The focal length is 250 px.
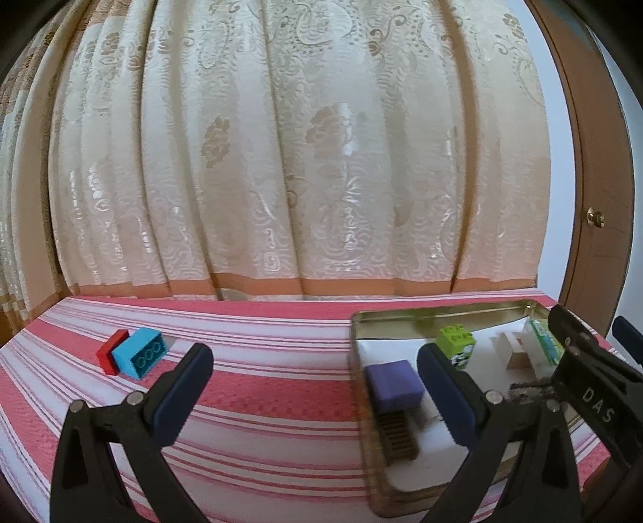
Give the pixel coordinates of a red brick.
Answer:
[108, 359]

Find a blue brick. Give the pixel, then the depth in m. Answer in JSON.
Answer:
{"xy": [140, 357], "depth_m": 0.216}

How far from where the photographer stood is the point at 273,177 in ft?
1.067

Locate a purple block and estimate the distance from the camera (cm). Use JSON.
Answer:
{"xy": [394, 384], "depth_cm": 16.2}

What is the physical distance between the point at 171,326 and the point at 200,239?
151 mm

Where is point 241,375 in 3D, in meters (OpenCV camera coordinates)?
(-0.078, 0.107, 0.238)

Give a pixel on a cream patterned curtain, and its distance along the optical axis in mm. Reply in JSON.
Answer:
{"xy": [302, 161], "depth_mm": 334}

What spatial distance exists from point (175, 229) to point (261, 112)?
0.734 ft

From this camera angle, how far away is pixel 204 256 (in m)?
0.387

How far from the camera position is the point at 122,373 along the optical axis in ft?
0.690

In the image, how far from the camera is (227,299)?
0.434 m

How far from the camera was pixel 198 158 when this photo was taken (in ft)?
1.155

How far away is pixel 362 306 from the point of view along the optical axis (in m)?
0.379

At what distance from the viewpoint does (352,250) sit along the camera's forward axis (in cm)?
37.6

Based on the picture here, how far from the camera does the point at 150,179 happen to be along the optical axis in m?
0.302

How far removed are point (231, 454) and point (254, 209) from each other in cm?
30.8

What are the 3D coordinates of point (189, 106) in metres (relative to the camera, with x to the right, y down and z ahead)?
(-0.216, -0.292, 0.310)

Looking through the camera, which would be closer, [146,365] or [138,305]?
[146,365]

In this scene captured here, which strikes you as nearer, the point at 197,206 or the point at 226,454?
the point at 226,454

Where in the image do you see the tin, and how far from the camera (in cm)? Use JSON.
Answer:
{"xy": [434, 316], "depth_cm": 26.6}

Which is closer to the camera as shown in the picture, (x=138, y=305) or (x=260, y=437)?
(x=260, y=437)

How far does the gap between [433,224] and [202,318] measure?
39.3cm

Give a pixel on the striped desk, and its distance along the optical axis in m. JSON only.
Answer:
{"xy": [261, 386], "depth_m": 0.225}
